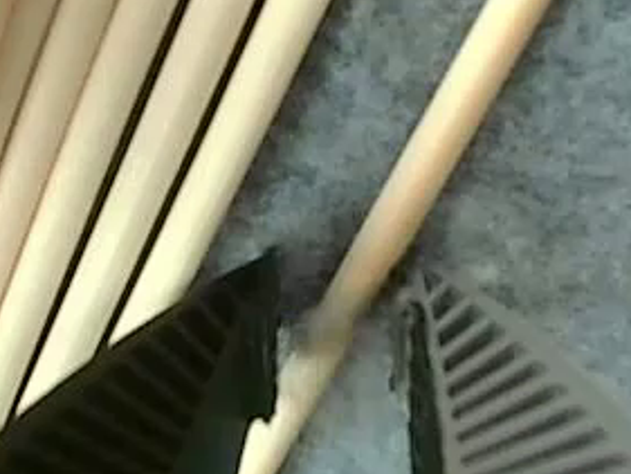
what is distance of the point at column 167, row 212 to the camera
Around 11.6 cm.
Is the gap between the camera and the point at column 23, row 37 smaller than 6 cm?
No.
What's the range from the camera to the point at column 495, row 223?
Around 11.7 cm.
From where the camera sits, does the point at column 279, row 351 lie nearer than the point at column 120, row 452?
No.
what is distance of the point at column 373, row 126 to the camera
Around 11.1 cm.
